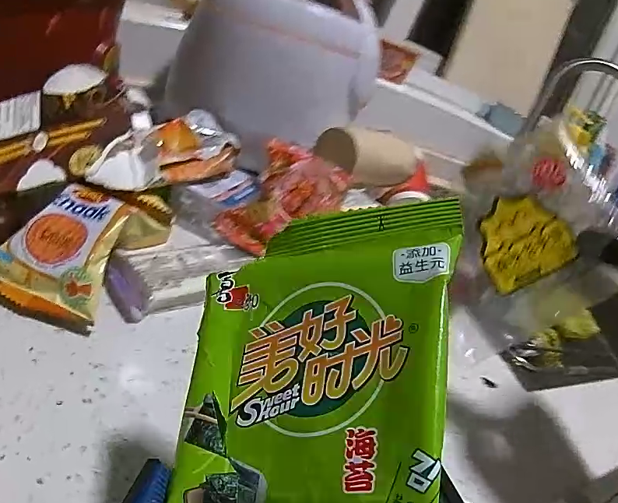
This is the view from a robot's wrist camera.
depth at the spot at pixel [110, 365]: 0.232 metres
the spot at pixel [222, 211] depth: 0.359 metres
camera-to-spot at pixel [211, 465] distance: 0.107 metres
distance from the spot at pixel [556, 133] to the spot at pixel [222, 211]: 0.239 metres
farther from lens, the spot at pixel [556, 133] or the spot at pixel [472, 369]: the spot at pixel [472, 369]
the spot at pixel [353, 247] range from camera: 0.132 metres
range to the spot at pixel [279, 310]: 0.130 metres
